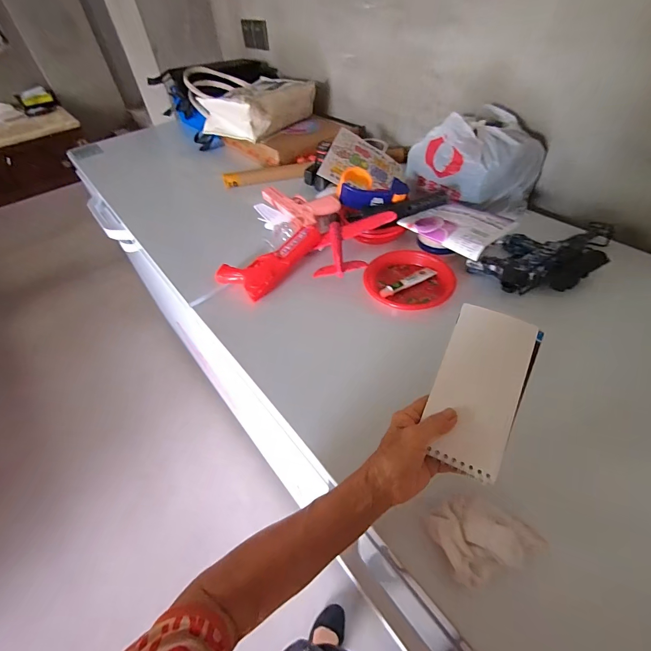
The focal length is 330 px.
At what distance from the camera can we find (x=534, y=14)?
666 millimetres

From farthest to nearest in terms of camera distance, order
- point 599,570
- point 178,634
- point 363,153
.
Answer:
point 363,153 → point 599,570 → point 178,634

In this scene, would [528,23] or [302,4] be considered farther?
[302,4]

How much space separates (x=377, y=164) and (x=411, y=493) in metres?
0.811

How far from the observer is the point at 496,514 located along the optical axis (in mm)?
346

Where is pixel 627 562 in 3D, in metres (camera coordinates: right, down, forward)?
(0.373, 0.292, 0.413)

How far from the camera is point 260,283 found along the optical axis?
2.025 feet

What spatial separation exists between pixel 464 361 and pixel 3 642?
1824 mm

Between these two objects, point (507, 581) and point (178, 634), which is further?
point (507, 581)

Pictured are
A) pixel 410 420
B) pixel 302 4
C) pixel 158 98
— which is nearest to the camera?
pixel 410 420

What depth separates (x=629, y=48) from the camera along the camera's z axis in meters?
0.596

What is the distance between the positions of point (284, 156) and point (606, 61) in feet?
2.377

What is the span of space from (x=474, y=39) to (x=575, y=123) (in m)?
0.307

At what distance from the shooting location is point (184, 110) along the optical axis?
4.126 feet

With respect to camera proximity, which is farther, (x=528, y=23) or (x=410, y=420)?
(x=528, y=23)

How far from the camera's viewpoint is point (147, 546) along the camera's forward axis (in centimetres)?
145.7

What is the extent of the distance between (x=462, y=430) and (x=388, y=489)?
9.8 cm

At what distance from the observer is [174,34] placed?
1432 mm

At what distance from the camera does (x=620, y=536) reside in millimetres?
427

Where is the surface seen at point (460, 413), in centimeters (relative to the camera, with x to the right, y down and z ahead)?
(14.2, 9.2, 35.1)

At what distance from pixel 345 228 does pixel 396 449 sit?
1.617ft

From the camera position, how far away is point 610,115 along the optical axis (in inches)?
25.72

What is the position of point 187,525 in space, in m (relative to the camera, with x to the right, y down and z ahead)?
(-0.647, 0.940, 1.575)
